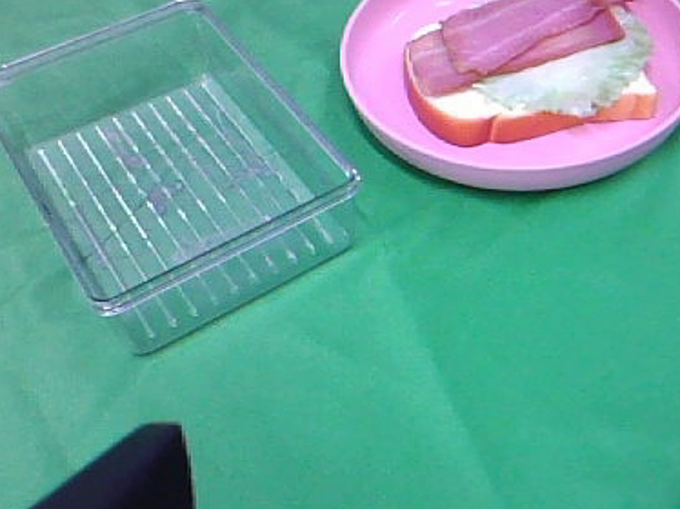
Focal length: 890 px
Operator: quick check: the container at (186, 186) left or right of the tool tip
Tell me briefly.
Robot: Left, I think.
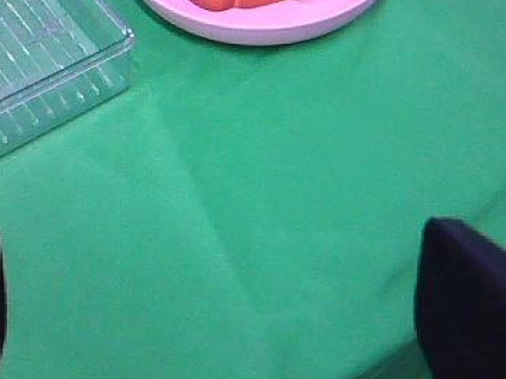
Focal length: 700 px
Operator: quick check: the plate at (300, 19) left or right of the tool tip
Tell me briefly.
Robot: Right, I think.
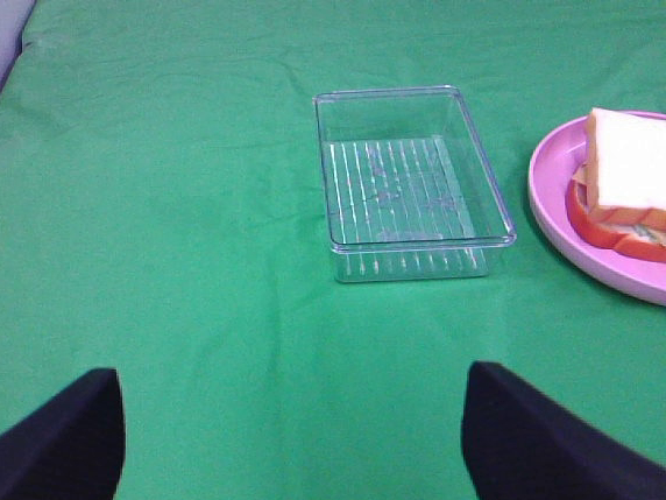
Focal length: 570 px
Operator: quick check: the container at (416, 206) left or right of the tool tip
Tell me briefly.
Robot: Right, I think.
